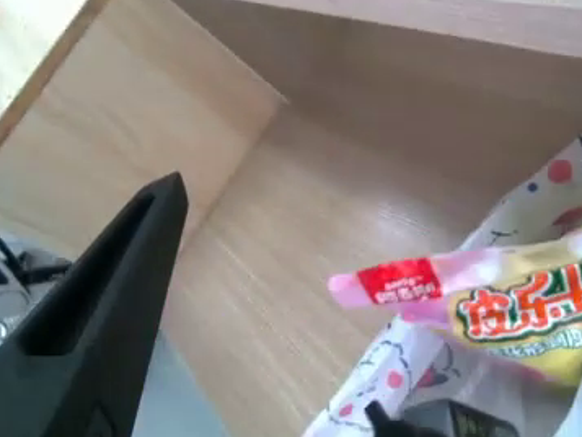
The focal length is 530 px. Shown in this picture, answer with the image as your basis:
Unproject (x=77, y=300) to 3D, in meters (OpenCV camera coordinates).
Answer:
(-0.037, 0.014, 0.097)

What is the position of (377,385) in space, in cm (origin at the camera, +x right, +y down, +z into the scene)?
(6.1, 11.7, 36.7)

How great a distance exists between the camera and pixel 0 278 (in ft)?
5.915

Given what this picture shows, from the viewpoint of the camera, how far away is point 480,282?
26.6cm

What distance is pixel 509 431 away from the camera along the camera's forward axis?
0.318 metres

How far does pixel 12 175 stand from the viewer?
23.48 inches

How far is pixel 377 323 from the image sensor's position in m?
0.454

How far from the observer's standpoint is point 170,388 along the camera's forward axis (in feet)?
5.699

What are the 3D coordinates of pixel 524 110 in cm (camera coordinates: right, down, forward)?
(21.0, -9.8, 45.8)

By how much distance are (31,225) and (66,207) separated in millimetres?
40

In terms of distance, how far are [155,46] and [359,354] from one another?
401mm

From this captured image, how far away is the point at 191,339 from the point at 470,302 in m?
0.407

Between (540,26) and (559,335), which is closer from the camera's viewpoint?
(540,26)

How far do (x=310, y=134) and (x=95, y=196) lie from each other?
262 mm

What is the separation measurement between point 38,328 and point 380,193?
0.457 meters

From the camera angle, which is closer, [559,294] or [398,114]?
[559,294]

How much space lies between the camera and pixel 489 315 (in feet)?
0.899

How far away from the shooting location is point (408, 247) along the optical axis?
47.3cm

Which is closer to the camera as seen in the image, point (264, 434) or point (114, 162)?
point (264, 434)

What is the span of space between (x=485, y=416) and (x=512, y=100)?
295 mm

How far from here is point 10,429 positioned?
74 mm

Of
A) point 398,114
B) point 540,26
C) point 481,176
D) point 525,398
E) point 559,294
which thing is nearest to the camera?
point 540,26

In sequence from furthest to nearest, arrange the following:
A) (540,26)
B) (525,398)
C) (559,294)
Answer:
(525,398), (559,294), (540,26)
